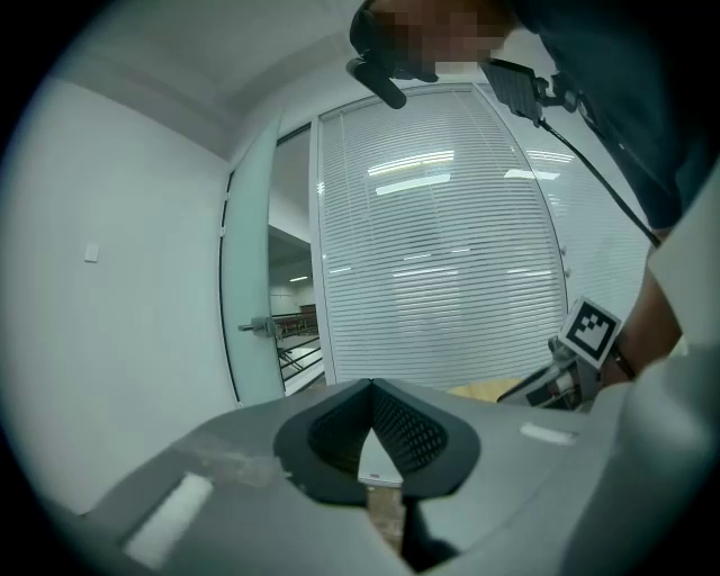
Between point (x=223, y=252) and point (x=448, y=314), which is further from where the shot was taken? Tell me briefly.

In this photo, of point (x=448, y=314) and point (x=223, y=252), the more distant one is point (x=223, y=252).

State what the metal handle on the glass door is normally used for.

It is used to open and close the door.

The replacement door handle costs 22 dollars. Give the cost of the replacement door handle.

22 dollars

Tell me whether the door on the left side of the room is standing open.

Yes, it's open.

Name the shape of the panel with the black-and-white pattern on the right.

Square

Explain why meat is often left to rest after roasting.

Resting lets the juices redistribute so the meat stays moist when it is cut.

